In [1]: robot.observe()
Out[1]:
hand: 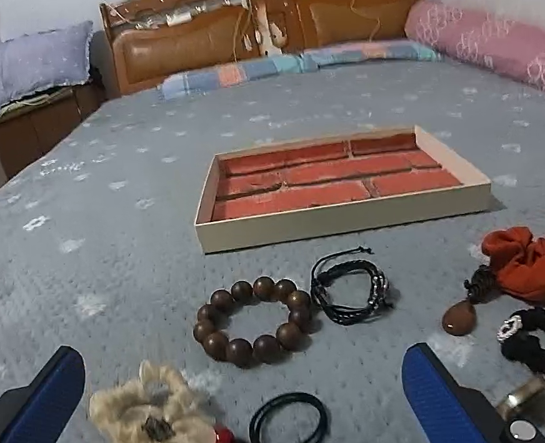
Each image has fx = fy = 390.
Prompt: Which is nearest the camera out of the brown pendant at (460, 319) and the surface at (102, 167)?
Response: The brown pendant at (460, 319)

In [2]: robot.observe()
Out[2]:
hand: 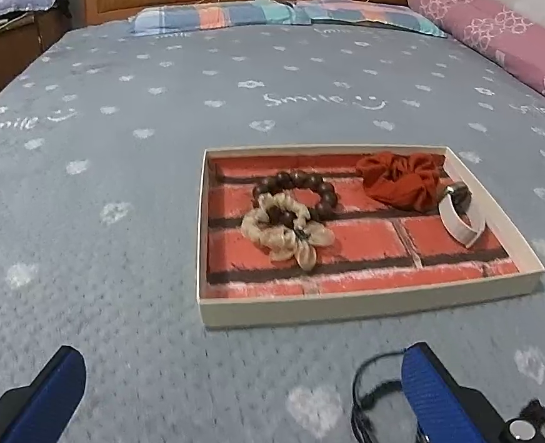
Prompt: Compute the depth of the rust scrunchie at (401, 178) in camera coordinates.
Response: ~440 millimeters

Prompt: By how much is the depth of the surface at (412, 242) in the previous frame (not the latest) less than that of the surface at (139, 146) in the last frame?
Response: 173 millimeters

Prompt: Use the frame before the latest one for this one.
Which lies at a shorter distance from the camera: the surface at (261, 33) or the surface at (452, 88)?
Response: The surface at (452, 88)

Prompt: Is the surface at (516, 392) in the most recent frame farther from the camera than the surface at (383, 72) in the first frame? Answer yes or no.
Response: No

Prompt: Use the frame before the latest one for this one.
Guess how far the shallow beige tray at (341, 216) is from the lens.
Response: ~390 millimeters

